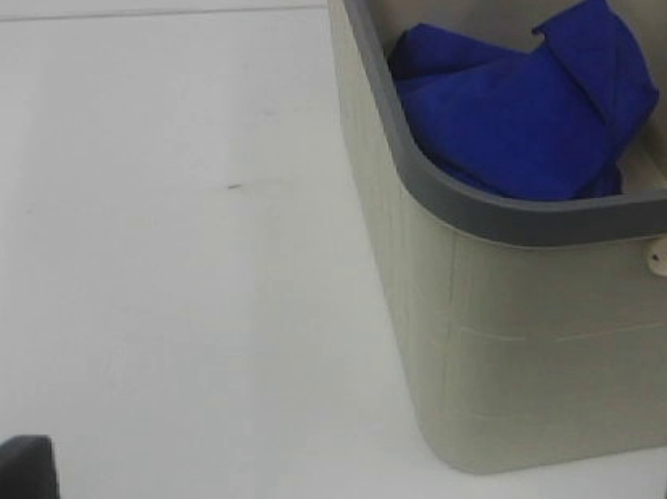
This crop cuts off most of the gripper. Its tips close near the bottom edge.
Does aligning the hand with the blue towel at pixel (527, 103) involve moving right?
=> Yep.
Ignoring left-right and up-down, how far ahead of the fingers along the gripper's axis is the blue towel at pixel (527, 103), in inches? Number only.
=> 15.3
